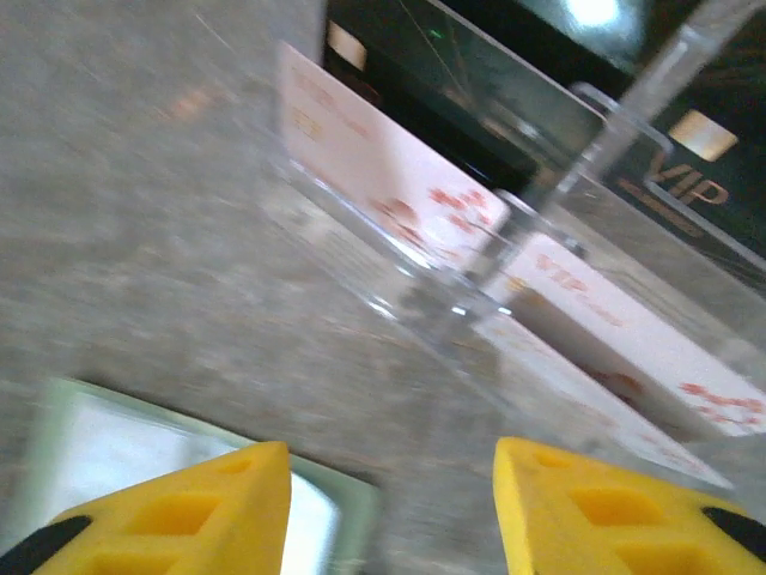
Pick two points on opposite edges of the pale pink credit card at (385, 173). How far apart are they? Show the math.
Physical size ≈ 8.6 cm
Edge pixels: (281, 98), (483, 245)
Size in pixels = sqrt((483 - 281)^2 + (245 - 98)^2) = 250 px
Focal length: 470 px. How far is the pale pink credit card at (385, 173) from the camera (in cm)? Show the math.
Depth = focal length * physical size / size in pixels = 470 * 8.6 / 250 = 16.2 cm
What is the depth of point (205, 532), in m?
0.060
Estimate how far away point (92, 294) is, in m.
0.223
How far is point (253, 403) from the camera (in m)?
0.212
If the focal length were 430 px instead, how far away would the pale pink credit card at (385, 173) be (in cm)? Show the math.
Depth = focal length * physical size / size in pixels = 430 * 8.6 / 250 = 14.8 cm
